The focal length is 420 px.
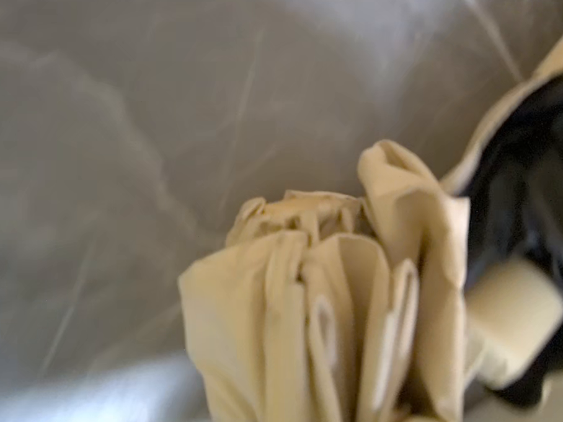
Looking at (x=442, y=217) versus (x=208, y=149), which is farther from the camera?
(x=208, y=149)

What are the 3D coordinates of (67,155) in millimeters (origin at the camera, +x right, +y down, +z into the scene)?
(-47, -11, 98)

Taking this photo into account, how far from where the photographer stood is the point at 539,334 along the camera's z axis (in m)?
0.11

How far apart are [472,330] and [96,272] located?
98 millimetres

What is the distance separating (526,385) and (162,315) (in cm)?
11.4

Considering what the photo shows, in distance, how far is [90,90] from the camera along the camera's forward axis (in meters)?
0.10

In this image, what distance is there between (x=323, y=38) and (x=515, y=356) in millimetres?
98

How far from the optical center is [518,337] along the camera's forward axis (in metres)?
0.11

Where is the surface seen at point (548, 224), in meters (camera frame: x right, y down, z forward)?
(0.068, 0.003, 0.099)

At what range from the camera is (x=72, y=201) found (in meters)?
0.10

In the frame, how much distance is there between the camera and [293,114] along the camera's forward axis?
4.64 inches

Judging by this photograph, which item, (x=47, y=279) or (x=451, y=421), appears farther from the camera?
(x=47, y=279)

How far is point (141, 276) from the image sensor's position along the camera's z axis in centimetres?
10.8

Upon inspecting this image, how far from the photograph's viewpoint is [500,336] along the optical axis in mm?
106

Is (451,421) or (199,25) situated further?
(199,25)

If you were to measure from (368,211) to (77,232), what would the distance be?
0.07 metres

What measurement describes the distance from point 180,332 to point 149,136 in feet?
0.16

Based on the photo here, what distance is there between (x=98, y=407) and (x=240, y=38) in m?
0.10

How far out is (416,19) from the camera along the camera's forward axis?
0.13m

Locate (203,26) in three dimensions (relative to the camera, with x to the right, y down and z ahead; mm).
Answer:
(-19, -42, 105)

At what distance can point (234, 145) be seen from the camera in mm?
112
